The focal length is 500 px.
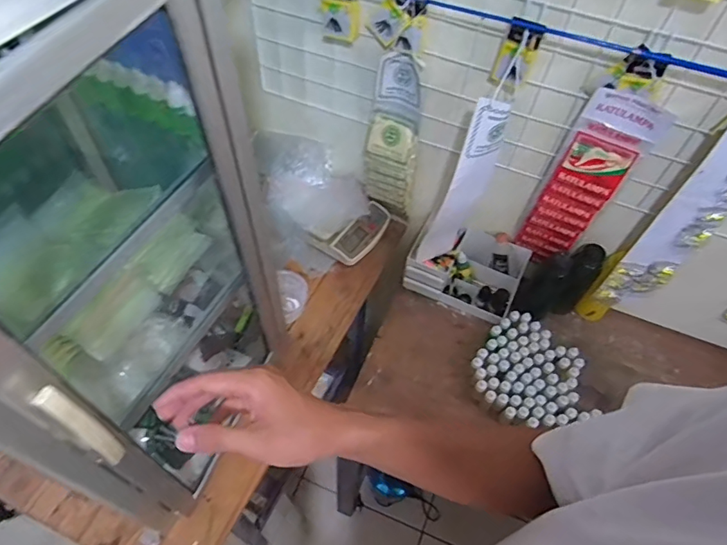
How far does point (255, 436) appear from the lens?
40.8 cm

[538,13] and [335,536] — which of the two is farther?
[335,536]

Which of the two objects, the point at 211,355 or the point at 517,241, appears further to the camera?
the point at 517,241

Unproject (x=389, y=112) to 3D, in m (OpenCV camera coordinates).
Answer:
(0.047, -0.286, 0.898)

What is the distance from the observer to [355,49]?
2.754 feet

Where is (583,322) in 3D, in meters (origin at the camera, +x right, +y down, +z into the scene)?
(0.453, 0.103, 1.037)

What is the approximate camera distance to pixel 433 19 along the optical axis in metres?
0.746

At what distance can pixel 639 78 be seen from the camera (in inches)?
27.11

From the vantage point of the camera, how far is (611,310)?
1.035 m

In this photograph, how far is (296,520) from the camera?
55.16 inches

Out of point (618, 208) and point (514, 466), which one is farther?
point (618, 208)

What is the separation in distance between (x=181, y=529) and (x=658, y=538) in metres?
0.646

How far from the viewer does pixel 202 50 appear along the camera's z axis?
0.419 m

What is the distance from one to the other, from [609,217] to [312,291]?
1.787 ft

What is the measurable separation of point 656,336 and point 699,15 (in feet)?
2.081

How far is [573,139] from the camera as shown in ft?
2.606

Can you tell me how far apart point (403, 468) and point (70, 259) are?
1.519 ft

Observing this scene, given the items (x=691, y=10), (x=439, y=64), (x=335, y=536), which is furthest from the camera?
(x=335, y=536)

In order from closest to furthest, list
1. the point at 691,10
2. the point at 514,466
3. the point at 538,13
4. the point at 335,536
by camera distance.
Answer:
the point at 514,466
the point at 691,10
the point at 538,13
the point at 335,536

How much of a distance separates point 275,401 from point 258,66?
2.361 ft

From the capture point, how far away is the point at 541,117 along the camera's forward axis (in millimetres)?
804

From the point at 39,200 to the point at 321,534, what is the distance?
1173 mm

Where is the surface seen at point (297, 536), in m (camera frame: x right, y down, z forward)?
(-0.184, 0.734, 1.399)
